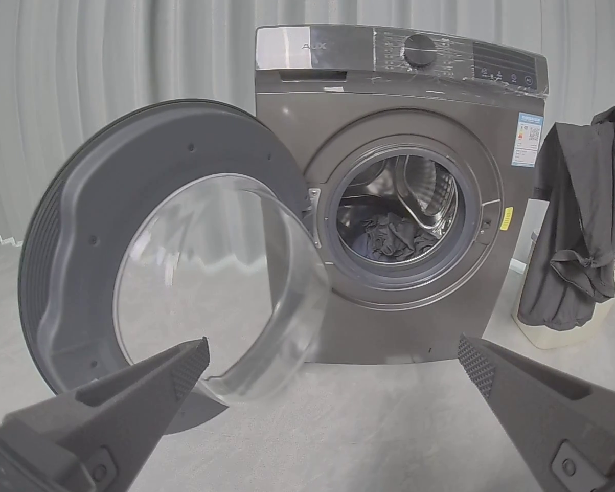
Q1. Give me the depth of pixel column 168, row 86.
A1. 0.869 metres

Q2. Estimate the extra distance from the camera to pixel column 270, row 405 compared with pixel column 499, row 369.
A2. 0.573 metres

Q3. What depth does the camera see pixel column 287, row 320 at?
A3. 0.447 metres

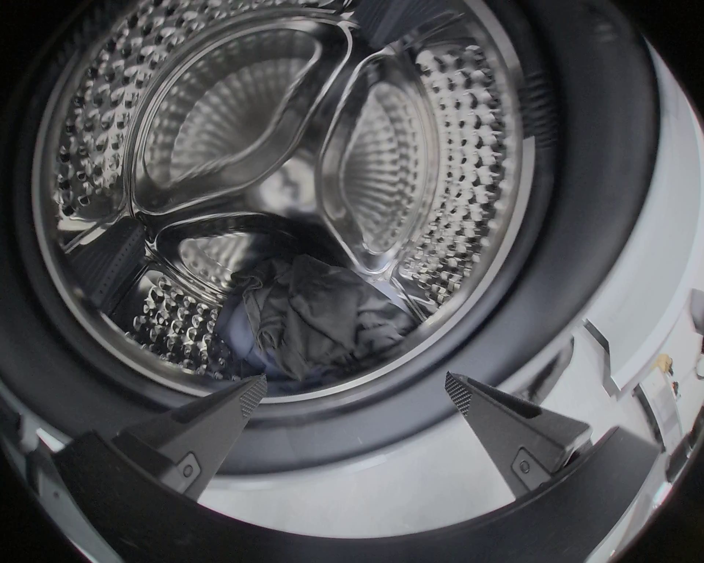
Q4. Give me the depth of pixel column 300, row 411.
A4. 0.162 metres

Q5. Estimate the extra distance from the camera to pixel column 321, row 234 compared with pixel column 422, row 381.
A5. 0.134 metres

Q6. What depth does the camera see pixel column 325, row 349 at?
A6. 0.200 metres

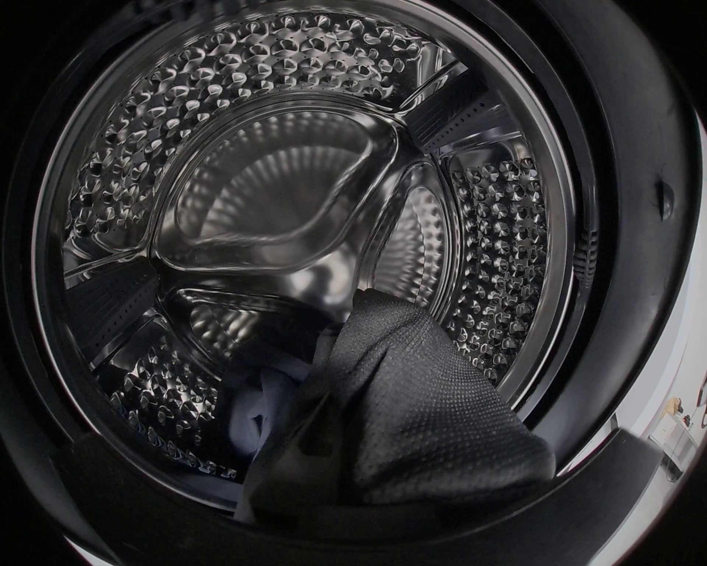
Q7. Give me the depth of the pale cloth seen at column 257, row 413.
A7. 0.154 metres

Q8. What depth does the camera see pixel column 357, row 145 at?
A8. 0.226 metres

